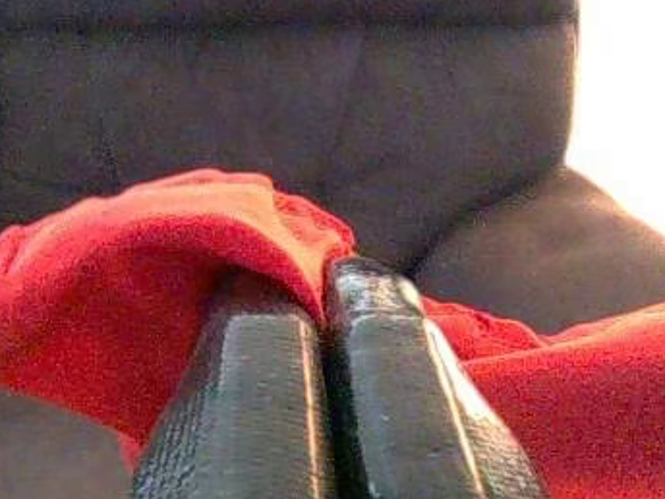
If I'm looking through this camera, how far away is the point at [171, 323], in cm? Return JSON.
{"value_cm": 9.5}

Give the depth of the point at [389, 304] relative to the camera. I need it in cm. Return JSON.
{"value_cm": 7.9}

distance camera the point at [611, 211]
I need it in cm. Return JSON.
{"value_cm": 84.5}

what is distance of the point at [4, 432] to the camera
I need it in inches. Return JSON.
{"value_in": 23.9}

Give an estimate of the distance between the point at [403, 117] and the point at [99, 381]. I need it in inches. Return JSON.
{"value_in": 29.8}

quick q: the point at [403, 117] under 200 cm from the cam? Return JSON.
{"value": true}

